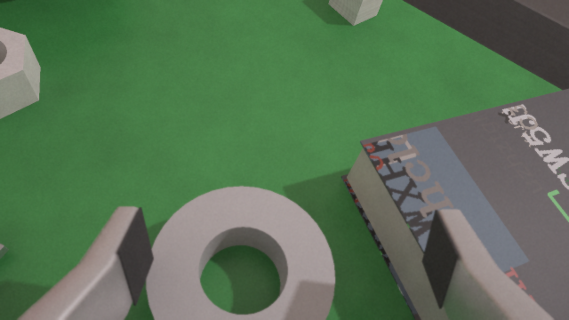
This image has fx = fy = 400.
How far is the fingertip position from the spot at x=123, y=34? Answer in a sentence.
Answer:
Measured from the fingertips, the spot at x=123, y=34 is 16.0 cm away.
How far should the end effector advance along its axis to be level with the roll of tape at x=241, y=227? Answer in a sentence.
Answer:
For the fingertips to be even with the roll of tape, the arm must advance 1.7 cm.
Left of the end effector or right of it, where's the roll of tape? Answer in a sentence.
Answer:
For alignment with the roll of tape, the direction of travel is left.
